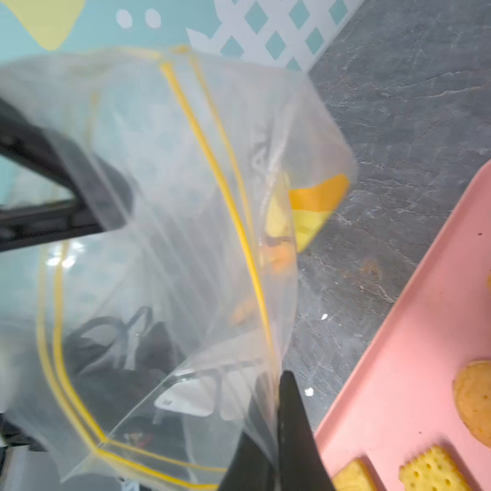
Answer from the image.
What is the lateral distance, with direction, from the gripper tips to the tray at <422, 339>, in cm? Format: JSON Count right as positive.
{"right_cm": 10.0}
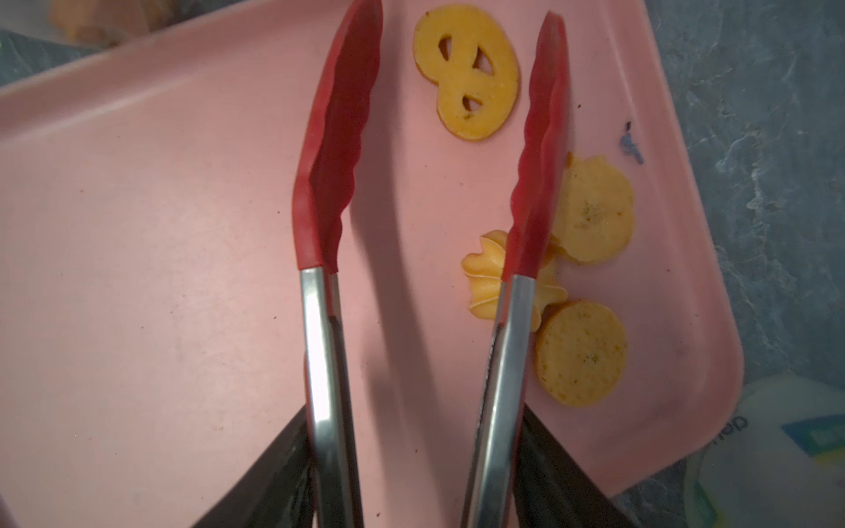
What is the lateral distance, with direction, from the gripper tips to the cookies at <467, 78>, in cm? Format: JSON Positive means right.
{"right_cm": 1.9}
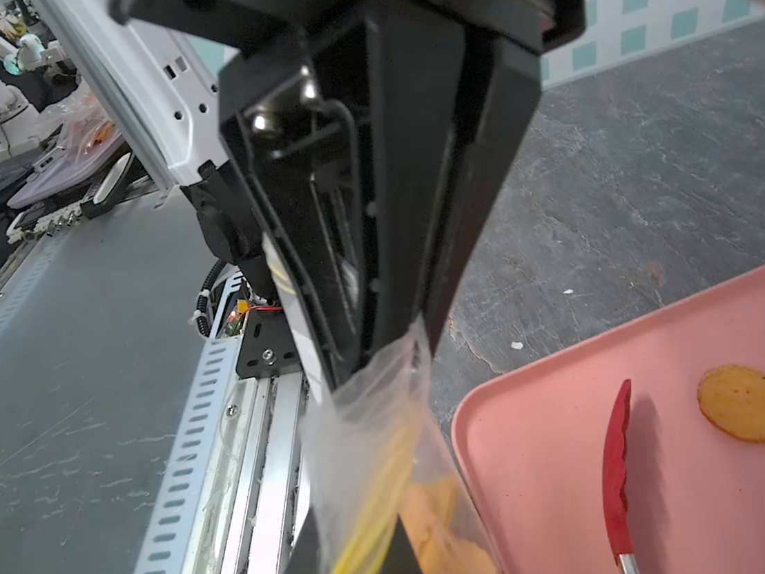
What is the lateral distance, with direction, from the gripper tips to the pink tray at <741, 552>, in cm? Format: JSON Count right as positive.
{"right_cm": 18.0}
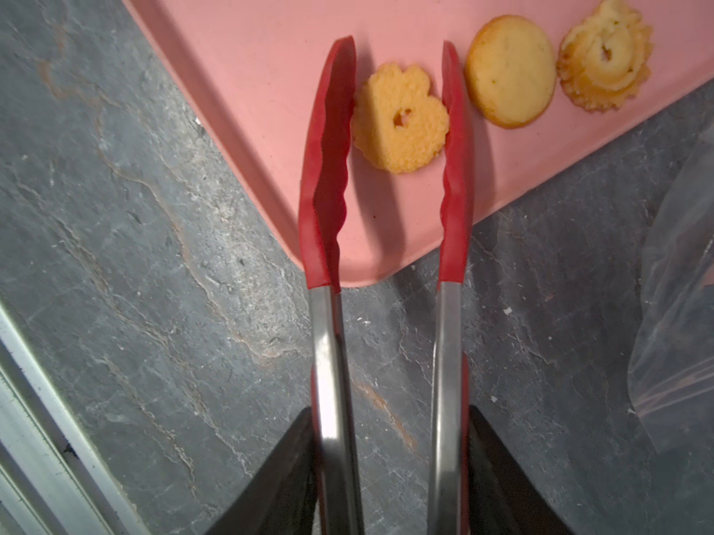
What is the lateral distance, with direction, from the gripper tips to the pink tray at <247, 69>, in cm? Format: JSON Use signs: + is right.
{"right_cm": -6.1}
